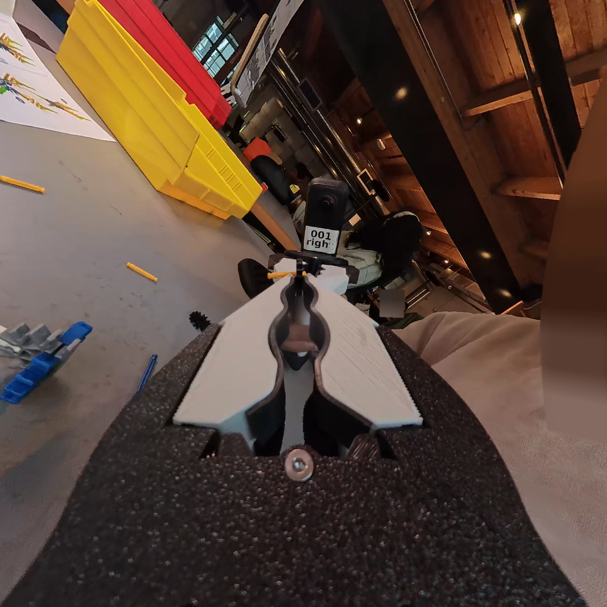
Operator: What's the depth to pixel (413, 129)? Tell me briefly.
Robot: Looks like 358.9 centimetres.
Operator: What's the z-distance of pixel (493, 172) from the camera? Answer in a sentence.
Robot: It's 381.9 centimetres away.
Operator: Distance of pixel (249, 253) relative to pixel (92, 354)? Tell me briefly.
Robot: 40.0 centimetres
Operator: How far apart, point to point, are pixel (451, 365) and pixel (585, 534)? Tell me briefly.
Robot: 16.8 centimetres
